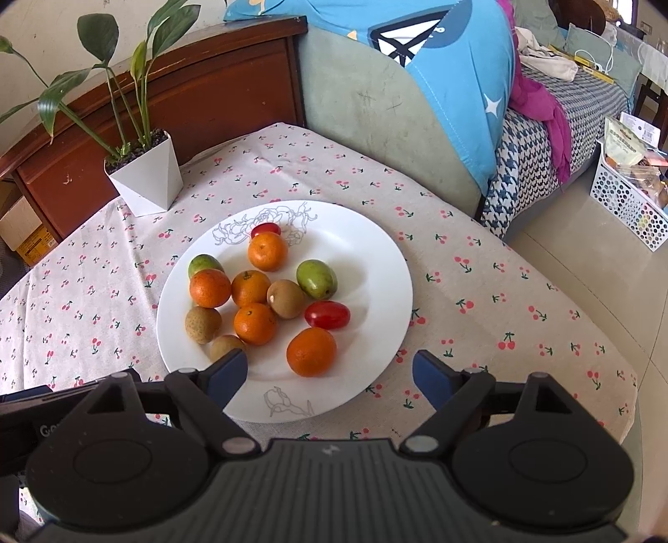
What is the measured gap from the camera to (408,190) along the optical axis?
31.3 centimetres

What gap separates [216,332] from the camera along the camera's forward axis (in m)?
0.22

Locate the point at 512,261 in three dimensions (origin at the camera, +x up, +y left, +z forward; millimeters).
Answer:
(17, -167, 249)

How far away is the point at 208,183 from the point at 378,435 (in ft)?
1.17

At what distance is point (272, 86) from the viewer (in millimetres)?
415

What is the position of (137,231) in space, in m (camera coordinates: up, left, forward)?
(0.061, 0.241, 0.333)

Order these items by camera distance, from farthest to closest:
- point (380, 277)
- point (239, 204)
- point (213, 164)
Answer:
point (213, 164) > point (239, 204) > point (380, 277)

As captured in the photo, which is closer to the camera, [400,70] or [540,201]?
[400,70]

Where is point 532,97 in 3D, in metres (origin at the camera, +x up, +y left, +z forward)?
(0.260, -0.290, 0.316)

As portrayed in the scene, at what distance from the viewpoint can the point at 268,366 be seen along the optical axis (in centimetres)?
20.9

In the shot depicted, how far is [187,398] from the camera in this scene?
2.87 inches

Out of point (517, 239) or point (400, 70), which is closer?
point (400, 70)

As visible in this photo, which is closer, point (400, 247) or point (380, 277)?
point (380, 277)

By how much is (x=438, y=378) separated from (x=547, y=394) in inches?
1.58

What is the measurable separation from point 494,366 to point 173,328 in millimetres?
248

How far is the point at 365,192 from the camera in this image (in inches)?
12.59

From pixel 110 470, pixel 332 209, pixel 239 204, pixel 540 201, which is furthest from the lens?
pixel 540 201

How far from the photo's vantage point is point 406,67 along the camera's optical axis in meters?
0.27

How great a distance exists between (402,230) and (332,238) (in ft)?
0.22

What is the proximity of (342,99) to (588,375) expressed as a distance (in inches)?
17.63

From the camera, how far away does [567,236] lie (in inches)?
28.32

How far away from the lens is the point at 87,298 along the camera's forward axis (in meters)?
0.27

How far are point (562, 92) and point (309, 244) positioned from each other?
77.6cm
